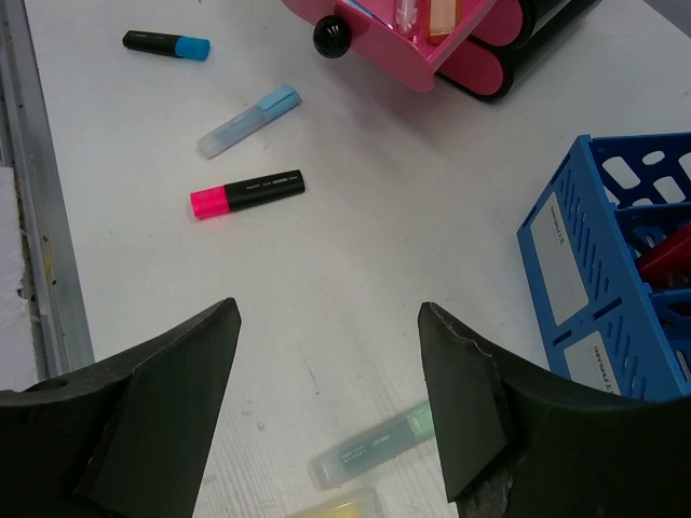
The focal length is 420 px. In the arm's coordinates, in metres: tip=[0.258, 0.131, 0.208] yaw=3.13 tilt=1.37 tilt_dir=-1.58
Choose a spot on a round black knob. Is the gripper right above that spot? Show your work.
Round black knob: at (332, 38)
Going straight down, the gripper lands at: (338, 405)
Error right in the image ≈ -0.008 m
Error up in the image ≈ 0.246 m
Image right, in the arm's axes = (cos(yaw), sin(yaw)) = (cos(3.13), sin(3.13)) = (-1.000, 0.012)
Image up, in the arm's axes = (-sin(yaw), cos(yaw)) = (-0.012, -1.000)
Move = error right × image right + error up × image up = -0.008 × (-1.000, 0.012) + 0.246 × (-0.012, -1.000) = (0.005, -0.246) m
Goal = tip + move = (0.258, 0.131) + (0.005, -0.246) = (0.263, -0.115) m
Distance to move = √(0.005² + (-0.246)²) = 0.246 m
Lined up (within 0.02 m)? 0.246 ≥ 0.02, so no
